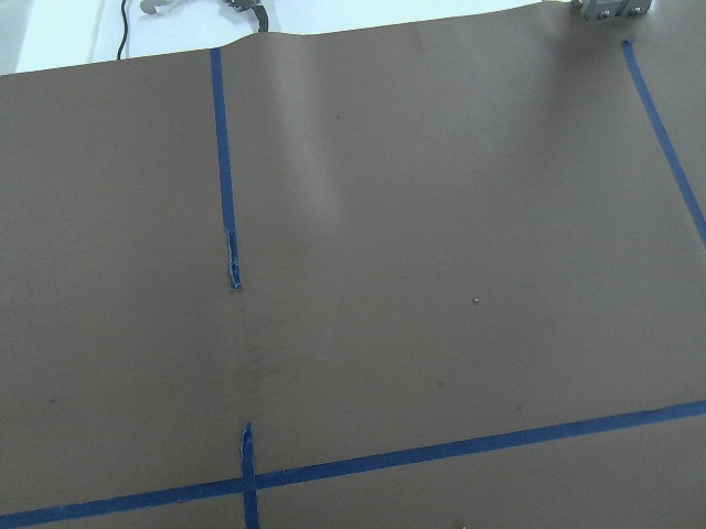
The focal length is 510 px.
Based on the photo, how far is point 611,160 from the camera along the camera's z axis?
1.505 ft

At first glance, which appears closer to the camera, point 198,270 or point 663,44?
point 198,270

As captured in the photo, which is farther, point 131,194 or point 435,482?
point 131,194

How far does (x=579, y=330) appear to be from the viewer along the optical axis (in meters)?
0.41

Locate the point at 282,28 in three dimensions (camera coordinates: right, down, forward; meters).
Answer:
(-0.085, -0.290, 0.621)

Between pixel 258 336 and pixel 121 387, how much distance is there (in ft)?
0.36

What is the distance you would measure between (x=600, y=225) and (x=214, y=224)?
33.0 centimetres

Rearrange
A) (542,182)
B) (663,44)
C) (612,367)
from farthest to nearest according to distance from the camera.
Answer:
1. (663,44)
2. (542,182)
3. (612,367)

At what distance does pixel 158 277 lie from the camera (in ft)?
1.40

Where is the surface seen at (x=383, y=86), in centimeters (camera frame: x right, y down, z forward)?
(2.8, -17.3, 49.0)

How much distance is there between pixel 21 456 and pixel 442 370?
321mm

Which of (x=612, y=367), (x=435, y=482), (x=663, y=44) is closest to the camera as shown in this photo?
(x=435, y=482)

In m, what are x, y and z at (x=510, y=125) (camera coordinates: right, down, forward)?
(0.144, -0.131, 0.473)

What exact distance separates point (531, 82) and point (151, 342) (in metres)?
0.41

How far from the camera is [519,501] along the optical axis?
36.4cm

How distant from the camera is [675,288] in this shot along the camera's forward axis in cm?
41.7

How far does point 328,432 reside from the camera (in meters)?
0.38

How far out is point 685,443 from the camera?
1.232ft

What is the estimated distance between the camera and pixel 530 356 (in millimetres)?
400

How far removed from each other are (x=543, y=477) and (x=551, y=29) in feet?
1.37

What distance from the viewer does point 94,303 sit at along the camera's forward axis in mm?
418

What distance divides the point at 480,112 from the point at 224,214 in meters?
0.25
